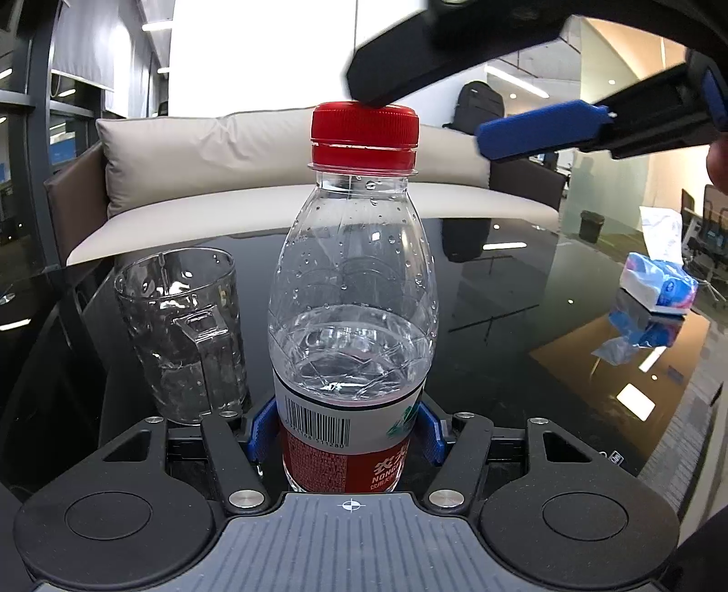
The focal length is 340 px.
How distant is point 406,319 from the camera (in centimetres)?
10.0

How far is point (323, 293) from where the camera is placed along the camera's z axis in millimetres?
97

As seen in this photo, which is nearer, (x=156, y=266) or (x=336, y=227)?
(x=336, y=227)

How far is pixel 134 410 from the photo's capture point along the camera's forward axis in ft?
0.65

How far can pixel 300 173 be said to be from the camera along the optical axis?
3.973 ft

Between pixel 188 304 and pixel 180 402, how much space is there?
0.07m

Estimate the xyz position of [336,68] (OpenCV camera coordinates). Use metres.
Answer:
(-0.079, -1.496, 1.660)

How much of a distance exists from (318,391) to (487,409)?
16.4 cm

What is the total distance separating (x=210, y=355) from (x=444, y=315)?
9.15 inches

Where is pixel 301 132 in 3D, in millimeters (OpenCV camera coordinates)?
(-180, -691, 1151)

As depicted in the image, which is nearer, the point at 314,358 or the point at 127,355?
the point at 314,358

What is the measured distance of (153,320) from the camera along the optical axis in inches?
5.93

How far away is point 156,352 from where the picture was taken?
0.16m

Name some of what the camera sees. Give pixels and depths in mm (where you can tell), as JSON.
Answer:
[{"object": "glass mug", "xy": [181, 332]}, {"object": "upright bottle", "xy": [352, 318], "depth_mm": 98}, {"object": "red cap", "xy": [365, 125]}]

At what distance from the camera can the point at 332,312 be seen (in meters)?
0.10

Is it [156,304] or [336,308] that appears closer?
[336,308]

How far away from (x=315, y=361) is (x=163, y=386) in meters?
0.13

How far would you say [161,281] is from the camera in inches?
8.06
